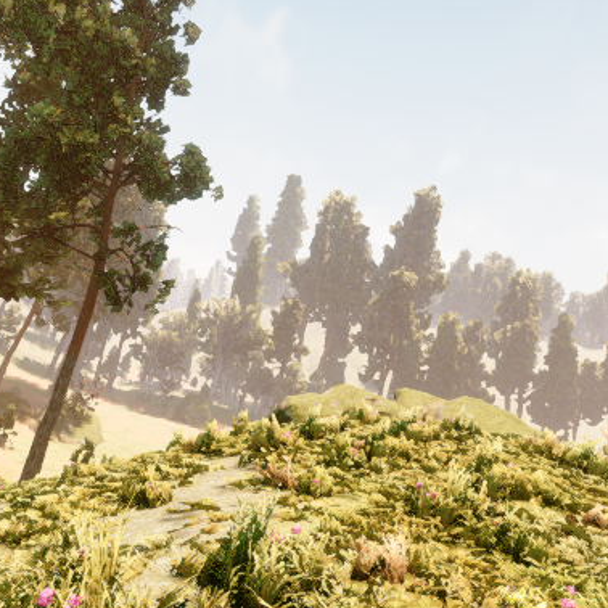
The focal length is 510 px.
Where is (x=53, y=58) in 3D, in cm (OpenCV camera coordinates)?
(-1298, -1273, 2556)

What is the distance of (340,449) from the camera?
6.76 m

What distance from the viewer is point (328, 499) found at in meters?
5.09

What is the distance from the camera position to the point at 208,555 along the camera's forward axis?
10.9 feet

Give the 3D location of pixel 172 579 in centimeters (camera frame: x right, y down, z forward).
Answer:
(-78, 161, 309)

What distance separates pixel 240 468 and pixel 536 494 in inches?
138

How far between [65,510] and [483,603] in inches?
162

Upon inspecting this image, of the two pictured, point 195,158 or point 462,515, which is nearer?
point 462,515

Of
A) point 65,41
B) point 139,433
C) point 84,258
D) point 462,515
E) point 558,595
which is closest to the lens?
point 558,595

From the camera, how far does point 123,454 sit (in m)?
54.3

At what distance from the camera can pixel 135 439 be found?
63077 millimetres

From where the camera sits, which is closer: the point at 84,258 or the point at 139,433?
the point at 84,258

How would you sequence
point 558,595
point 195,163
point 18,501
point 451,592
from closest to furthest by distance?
point 451,592 → point 558,595 → point 18,501 → point 195,163

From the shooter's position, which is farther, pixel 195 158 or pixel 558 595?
pixel 195 158

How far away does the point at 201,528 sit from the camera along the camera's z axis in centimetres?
428

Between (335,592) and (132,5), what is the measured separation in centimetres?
3359

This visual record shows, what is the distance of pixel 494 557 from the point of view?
3755mm

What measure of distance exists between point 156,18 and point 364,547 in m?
32.2

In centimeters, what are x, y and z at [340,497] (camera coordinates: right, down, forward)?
(35, 190, 522)

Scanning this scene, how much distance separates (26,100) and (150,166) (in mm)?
17427

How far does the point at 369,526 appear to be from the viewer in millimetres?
3996

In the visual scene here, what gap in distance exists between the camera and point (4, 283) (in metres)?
32.8

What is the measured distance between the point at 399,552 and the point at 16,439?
180 feet
